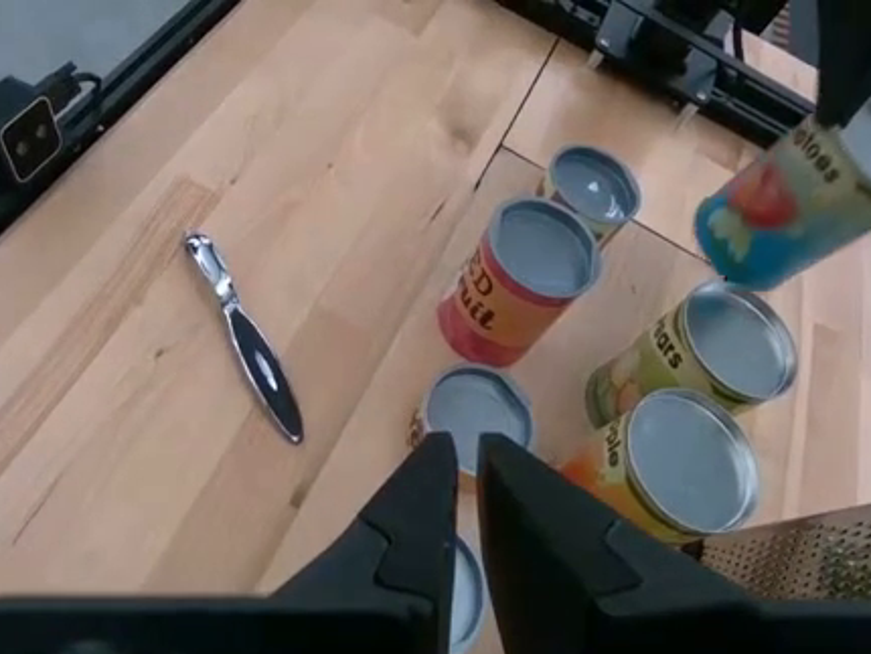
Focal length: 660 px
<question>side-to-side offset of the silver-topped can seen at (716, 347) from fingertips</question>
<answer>My estimate is 147 millimetres to the right.</answer>
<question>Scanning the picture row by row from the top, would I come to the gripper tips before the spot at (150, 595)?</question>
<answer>Yes.</answer>
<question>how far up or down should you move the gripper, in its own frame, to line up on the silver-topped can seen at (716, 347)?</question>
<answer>Move 51 millimetres down.</answer>
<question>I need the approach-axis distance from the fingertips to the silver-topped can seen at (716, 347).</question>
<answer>About 214 millimetres, forward only.</answer>
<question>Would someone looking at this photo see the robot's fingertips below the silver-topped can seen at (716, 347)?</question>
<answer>Yes.</answer>
